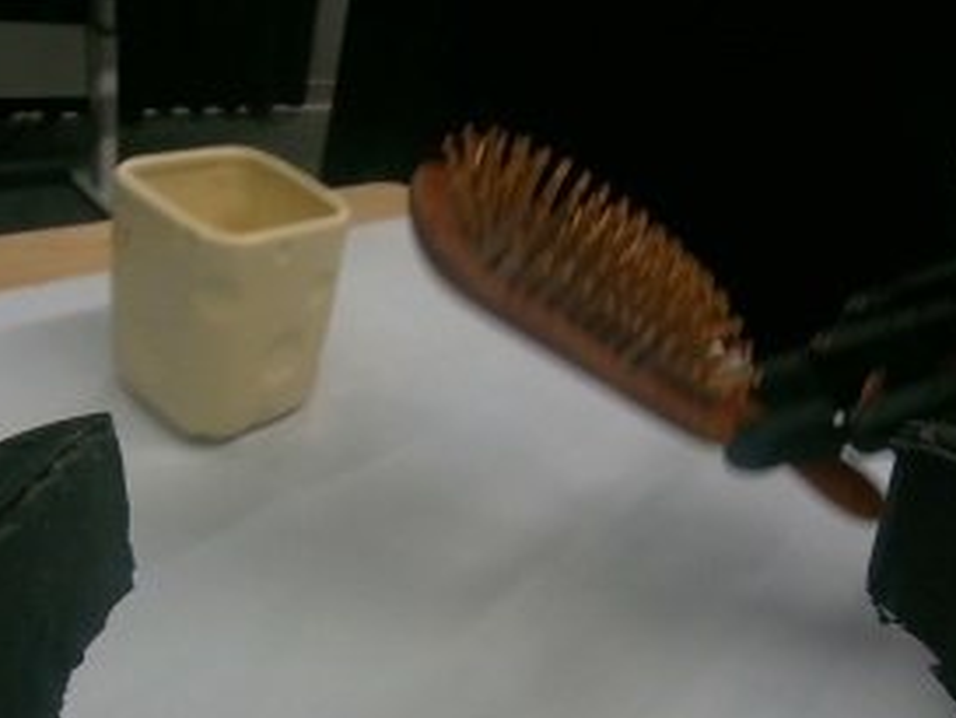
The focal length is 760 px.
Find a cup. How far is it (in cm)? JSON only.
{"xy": [225, 288], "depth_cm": 30.7}
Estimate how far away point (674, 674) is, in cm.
32.5
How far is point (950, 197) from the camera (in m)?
0.989
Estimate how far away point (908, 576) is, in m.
0.085
